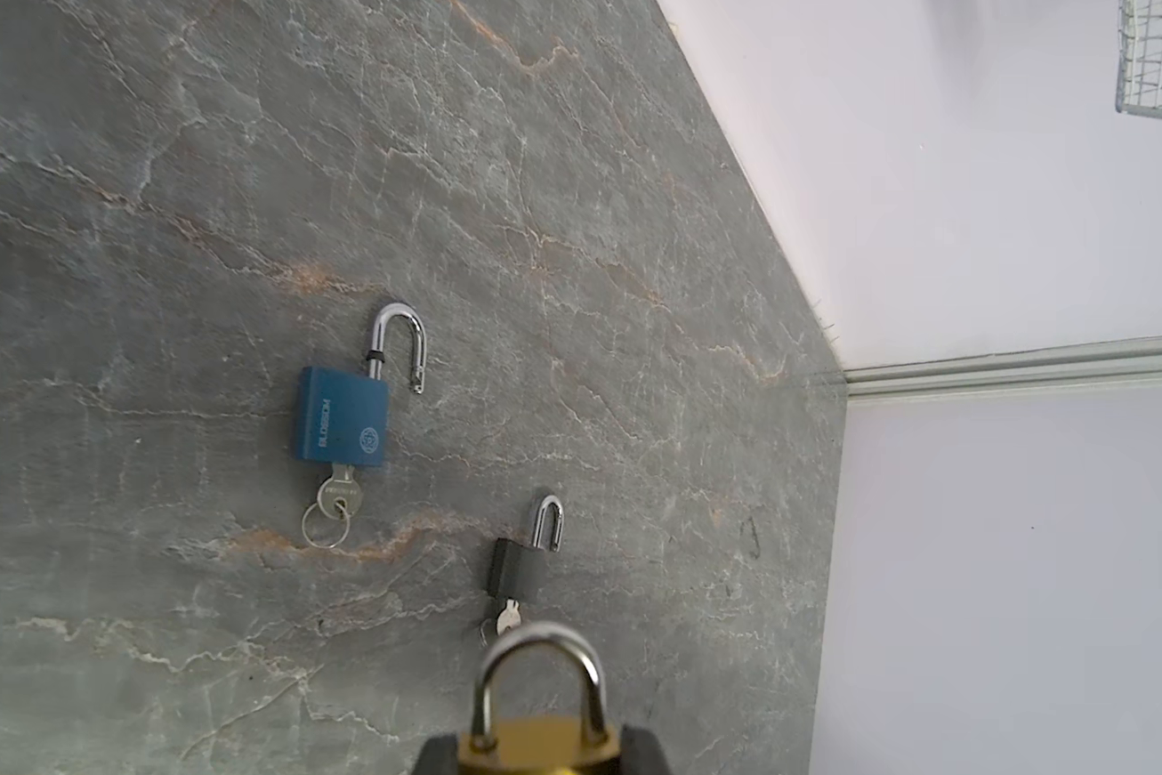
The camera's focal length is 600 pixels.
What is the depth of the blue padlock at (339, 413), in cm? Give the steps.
True size ≈ 3.9 cm
Opposite edges: (299, 392), (385, 438)
Size in the image = sqrt((385 - 299)^2 + (438 - 392)^2) = 98 px
Depth = focal length * true size / size in the image = 600 * 3.9 / 98 = 23.9 cm
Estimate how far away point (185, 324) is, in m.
0.213
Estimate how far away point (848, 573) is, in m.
0.745
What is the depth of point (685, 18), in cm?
49.3
